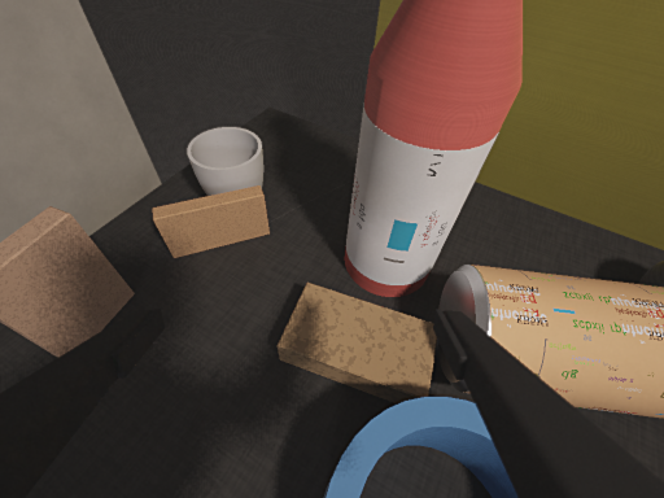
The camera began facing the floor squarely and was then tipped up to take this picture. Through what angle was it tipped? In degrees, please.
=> 38
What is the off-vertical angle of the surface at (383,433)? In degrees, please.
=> 90
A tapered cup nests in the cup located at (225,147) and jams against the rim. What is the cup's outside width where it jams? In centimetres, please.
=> 4.6
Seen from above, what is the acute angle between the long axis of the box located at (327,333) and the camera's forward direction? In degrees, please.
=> 74
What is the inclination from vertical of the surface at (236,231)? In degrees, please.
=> 0
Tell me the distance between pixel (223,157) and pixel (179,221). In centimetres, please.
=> 7.8
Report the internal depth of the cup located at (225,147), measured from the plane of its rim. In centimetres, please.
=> 4.6
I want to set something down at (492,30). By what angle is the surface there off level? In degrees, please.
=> 65
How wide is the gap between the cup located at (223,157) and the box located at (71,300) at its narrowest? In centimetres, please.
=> 7.9
